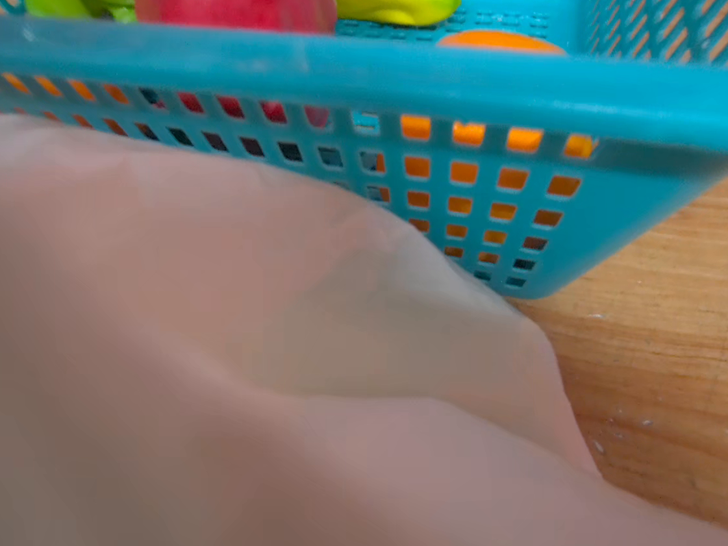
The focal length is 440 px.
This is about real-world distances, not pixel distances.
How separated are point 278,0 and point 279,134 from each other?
78mm

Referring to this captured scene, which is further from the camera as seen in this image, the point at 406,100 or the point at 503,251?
the point at 503,251

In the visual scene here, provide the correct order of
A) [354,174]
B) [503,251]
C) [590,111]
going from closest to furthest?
1. [590,111]
2. [354,174]
3. [503,251]

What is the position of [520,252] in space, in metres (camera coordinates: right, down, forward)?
(0.046, -0.005, 0.131)

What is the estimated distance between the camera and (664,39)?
5.83 inches

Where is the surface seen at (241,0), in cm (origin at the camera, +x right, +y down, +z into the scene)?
(-4.1, -8.4, 14.7)

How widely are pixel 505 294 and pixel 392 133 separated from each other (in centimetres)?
9.0

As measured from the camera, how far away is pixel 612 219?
0.350 ft

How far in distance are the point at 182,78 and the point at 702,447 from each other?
0.555 feet

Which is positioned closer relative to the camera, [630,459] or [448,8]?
[630,459]

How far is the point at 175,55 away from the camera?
0.258ft

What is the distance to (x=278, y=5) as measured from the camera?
0.153m

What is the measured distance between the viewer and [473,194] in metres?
0.108

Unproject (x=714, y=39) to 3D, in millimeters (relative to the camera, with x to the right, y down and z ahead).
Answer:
(94, -58, 122)

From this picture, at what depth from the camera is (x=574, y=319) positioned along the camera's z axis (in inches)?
6.29

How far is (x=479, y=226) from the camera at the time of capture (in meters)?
0.122

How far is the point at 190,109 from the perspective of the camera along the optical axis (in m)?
0.097

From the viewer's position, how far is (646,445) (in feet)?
0.445

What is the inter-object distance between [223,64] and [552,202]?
0.250 feet

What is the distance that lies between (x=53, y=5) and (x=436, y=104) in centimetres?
23.6

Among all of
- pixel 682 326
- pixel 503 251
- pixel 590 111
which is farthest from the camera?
pixel 682 326

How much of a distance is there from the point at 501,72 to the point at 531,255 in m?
0.073
